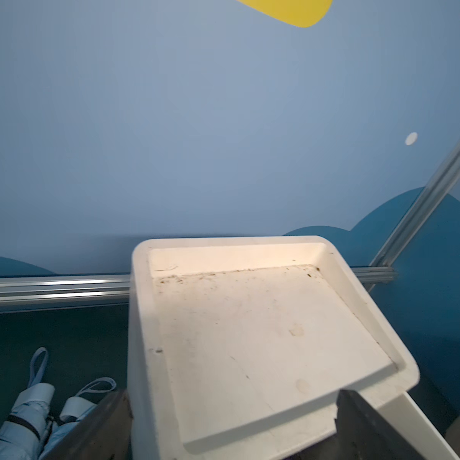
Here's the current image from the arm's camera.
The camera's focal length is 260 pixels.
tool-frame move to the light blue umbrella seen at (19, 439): left by 24.7 cm, then down by 22.8 cm, then forward by 11.0 cm
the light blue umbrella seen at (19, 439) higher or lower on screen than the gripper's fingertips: lower
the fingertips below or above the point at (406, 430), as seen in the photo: above
